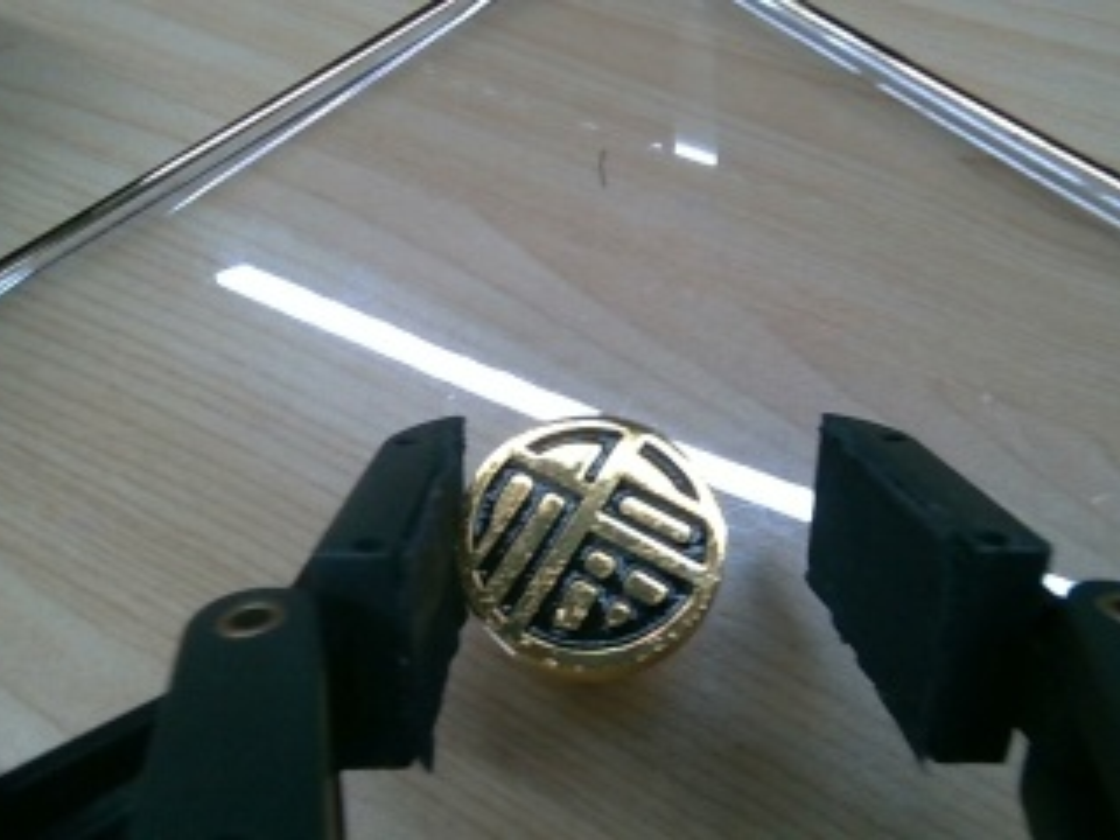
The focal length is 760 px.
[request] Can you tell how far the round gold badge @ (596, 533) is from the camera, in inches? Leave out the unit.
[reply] 3.6
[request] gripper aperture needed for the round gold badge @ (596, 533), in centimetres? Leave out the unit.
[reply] 3.0
